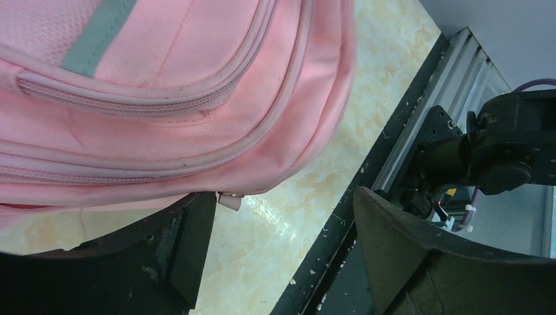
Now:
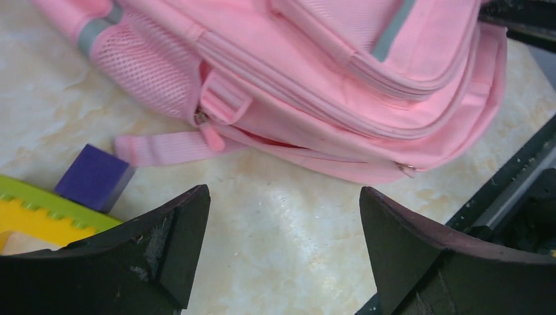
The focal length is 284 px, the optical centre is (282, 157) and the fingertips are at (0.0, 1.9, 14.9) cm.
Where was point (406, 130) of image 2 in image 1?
[208, 156]
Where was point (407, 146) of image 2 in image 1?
[227, 168]
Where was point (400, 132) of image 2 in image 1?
[197, 163]
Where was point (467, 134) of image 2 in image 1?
[319, 121]
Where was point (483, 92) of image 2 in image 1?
[332, 55]
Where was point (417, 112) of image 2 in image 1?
[225, 120]
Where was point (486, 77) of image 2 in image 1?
[333, 31]
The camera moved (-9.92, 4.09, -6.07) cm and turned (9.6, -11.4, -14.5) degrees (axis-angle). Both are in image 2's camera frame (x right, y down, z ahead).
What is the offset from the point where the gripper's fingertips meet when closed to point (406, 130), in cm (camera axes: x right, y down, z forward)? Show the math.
In image 1: (208, 156)
Lens distortion: small
Corrected for the turn = (208, 156) rotated by (-9.6, 11.4, 14.5) degrees = (262, 192)
Disparity in x = 262 - 406 = -144 px
Pixels from centre = 262 - 282 = -20 px
Depth = (focal length * move right - pixels from centre * move ahead) / disparity = (284 * (-9.92) - (-20) * (-6.07)) / (-144) = (-2817.28 - 121.4) / (-144) = -2938.68 / (-144) = 20.4 cm
Right of the camera = (x - centre x) * depth / focal length = (406 - 282) * 20.4 / 284 = 8.9 cm
Down from the camera = (y - centre y) * depth / focal length = (130 - 157) * 20.4 / 284 = -1.9 cm
Offset = (right, down, depth) - fingertips = (8.9, -1.9, 20.4) - (0.0, 1.9, 14.9) = (8.9, -3.8, 5.5) cm
Is that point where the fingertips would close? no
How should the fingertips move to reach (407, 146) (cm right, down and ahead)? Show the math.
In image 1: (227, 168)
Lens distortion: small
Corrected for the turn = (227, 168) rotated by (-9.6, 11.4, 14.5) degrees = (276, 208)
Disparity in x = 276 - 407 = -131 px
Pixels from centre = 276 - 282 = -6 px
Depth = (focal length * move right - pixels from centre * move ahead) / disparity = (284 * (-9.92) - (-6) * (-6.07)) / (-131) = (-2817.28 - 36.42) / (-131) = -2853.7 / (-131) = 21.8 cm
Right of the camera = (x - centre x) * depth / focal length = (407 - 282) * 21.8 / 284 = 9.6 cm
Down from the camera = (y - centre y) * depth / focal length = (146 - 157) * 21.8 / 284 = -0.8 cm
Offset = (right, down, depth) - fingertips = (9.6, -0.8, 21.8) - (0.0, 1.9, 14.9) = (9.6, -2.7, 6.9) cm
Is that point where the fingertips would close? no
